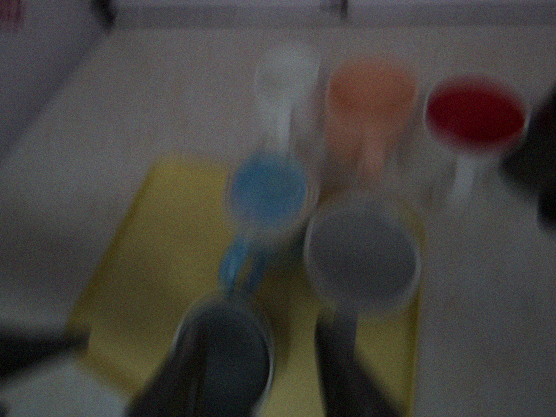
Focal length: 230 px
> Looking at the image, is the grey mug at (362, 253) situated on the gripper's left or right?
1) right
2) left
1
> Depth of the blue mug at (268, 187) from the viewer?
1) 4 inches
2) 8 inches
2
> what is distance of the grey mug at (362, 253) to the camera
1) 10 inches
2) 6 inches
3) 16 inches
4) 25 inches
2
